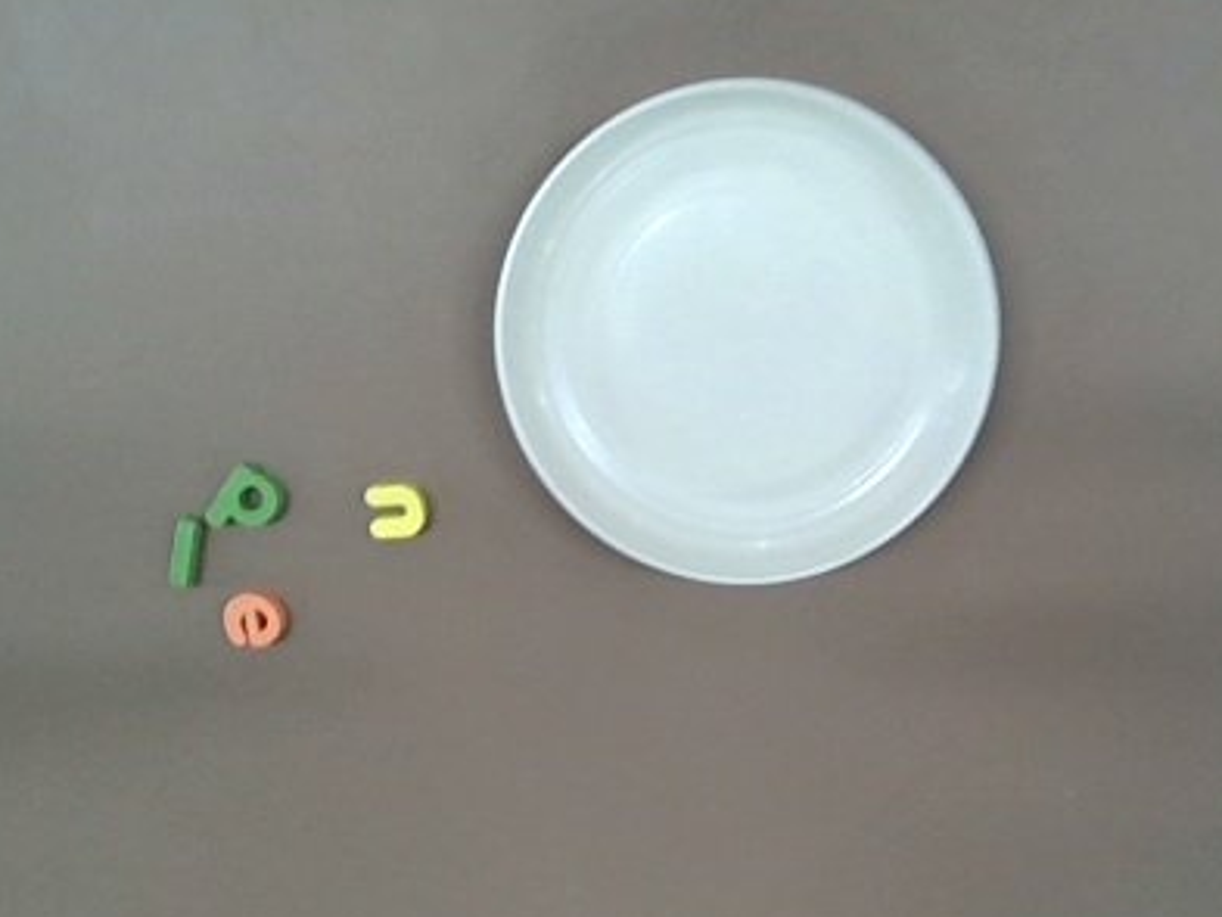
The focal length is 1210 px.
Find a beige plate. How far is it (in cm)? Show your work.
Location: (747, 331)
Opposite edges: (567, 511), (925, 153)
Apparent size = √((925 - 567)² + (511 - 153)²) = 506 px
Real size ≈ 19.9 cm
Depth = focal length · real size / apparent size = 1210 · 19.9 / 506 = 47.6 cm
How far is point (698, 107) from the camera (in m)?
0.457
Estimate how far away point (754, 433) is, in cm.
50.8
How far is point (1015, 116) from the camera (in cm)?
46.9
